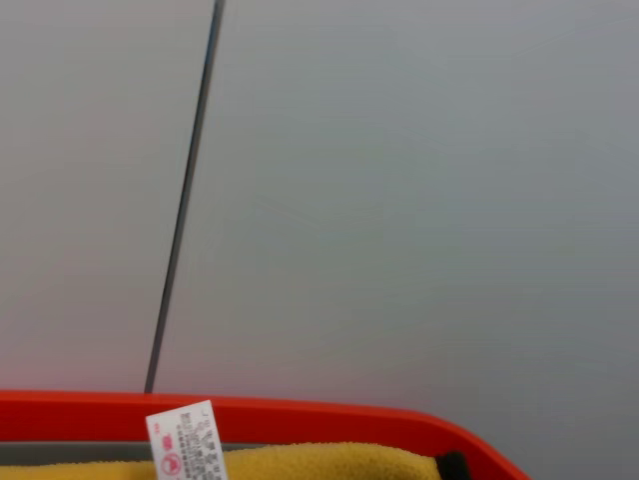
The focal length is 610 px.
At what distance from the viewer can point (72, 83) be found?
0.27 meters

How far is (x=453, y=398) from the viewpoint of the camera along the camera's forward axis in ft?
1.27

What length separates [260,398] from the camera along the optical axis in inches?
13.52

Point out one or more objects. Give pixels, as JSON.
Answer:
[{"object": "towel", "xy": [320, 462]}, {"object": "white tag", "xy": [189, 442]}]

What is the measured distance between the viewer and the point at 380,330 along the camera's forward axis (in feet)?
1.17

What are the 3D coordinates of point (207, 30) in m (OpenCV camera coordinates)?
(-0.049, -0.098, 0.281)

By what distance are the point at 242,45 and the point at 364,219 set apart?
0.11 metres

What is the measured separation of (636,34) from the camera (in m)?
0.35

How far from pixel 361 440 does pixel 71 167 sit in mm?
219

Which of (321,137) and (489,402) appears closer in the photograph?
(321,137)

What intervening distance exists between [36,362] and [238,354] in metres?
0.10

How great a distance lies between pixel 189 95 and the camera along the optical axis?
0.941 ft

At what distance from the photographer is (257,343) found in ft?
1.09

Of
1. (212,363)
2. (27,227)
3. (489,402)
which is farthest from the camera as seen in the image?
(489,402)

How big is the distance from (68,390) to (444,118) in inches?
9.50

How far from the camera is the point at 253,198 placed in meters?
0.31

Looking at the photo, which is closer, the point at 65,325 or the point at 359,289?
the point at 65,325

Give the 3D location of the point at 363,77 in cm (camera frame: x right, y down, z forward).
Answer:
(2.6, -8.4, 30.9)
